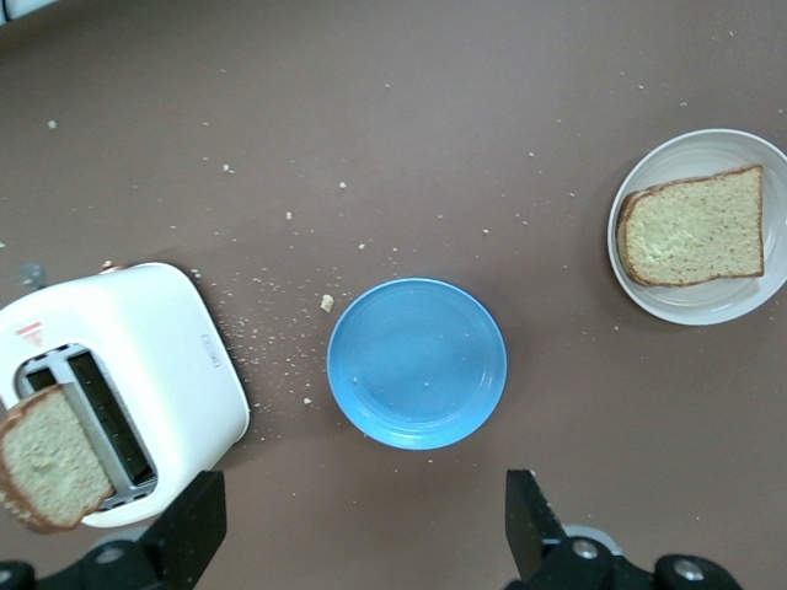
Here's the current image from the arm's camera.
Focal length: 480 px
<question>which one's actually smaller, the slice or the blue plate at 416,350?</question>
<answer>the slice</answer>
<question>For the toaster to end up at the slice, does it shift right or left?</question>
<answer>right</answer>
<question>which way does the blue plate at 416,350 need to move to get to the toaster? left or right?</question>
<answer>left</answer>
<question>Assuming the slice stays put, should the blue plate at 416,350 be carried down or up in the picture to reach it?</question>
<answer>up</answer>
